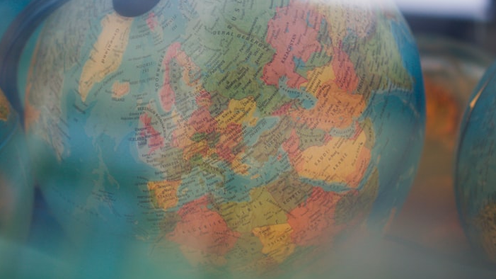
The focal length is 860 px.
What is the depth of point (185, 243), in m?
0.636
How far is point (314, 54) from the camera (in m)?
0.616
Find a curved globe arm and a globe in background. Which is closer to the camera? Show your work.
Curved globe arm: pixel (54, 2), depth ≈ 64.9 cm
Globe in background: pixel (439, 144), depth ≈ 80.5 cm
Compare the depths: 64.9 < 80.5
Closer to the camera: curved globe arm
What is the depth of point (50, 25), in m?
0.675
